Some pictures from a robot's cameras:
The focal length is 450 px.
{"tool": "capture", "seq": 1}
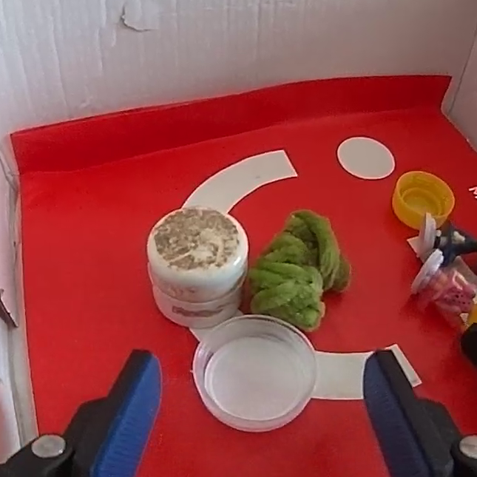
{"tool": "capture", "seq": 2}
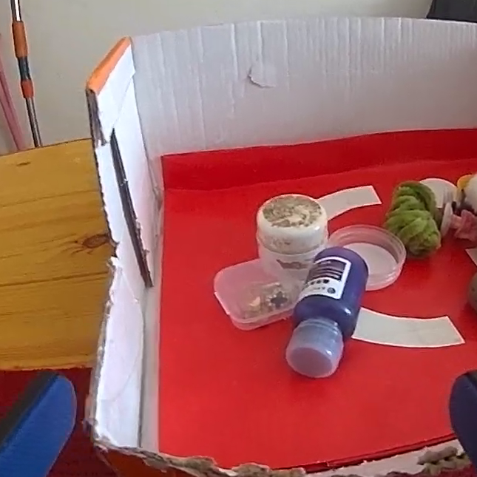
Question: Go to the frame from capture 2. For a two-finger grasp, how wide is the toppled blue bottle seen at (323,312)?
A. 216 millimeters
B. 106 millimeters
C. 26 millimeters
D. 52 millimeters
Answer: C

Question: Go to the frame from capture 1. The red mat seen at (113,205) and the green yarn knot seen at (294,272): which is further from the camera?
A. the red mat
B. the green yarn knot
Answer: A

